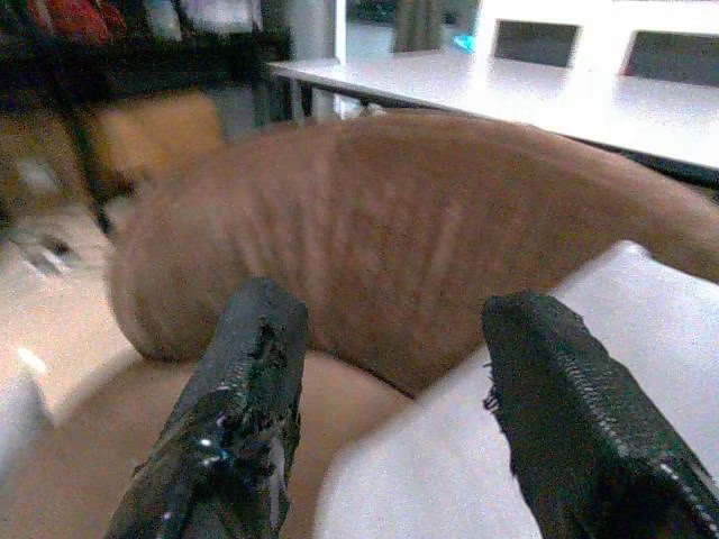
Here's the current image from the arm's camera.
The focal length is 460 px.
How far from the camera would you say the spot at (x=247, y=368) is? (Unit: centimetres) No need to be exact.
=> 7 centimetres
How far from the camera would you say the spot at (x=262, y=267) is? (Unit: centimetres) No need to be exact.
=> 64 centimetres
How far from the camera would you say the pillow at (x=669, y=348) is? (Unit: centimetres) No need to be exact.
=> 26 centimetres
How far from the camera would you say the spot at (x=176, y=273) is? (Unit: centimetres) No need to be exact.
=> 61 centimetres
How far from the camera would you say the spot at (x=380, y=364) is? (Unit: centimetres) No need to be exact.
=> 63 centimetres
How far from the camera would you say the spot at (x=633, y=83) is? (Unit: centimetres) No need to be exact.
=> 85 centimetres
